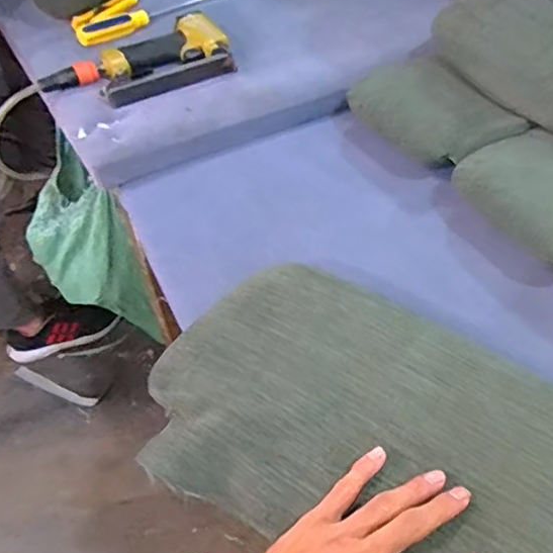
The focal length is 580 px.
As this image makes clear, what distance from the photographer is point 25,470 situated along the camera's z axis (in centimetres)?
137.9

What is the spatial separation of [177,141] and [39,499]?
940 millimetres

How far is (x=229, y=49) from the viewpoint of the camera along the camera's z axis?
0.862 metres

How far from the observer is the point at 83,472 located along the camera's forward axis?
1.348 metres

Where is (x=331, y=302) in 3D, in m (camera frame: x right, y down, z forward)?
(0.051, 0.024, 0.528)

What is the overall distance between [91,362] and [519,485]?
130.9 centimetres

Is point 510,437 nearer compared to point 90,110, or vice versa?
point 510,437

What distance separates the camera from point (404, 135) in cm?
71.0

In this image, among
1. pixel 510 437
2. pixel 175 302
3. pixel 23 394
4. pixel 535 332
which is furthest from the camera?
pixel 23 394

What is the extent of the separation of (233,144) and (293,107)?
10.6 cm

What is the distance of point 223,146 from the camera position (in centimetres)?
78.3

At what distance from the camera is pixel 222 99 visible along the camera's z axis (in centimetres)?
81.4

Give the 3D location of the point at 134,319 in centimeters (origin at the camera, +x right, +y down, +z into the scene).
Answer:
(-26.0, 8.3, 113.5)

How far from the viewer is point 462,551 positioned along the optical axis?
1.260 feet

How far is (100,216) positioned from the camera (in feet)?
3.049

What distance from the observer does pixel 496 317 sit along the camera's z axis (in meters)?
0.596

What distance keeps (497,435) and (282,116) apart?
0.532m

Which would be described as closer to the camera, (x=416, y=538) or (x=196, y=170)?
(x=416, y=538)

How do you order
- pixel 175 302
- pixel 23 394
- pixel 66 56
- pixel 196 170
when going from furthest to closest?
pixel 23 394
pixel 66 56
pixel 196 170
pixel 175 302

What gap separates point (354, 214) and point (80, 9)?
0.610 m

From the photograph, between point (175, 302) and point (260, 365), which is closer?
point (260, 365)

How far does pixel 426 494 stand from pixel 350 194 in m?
0.419

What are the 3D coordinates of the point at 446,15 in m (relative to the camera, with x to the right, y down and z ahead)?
(0.238, -0.362, 0.798)
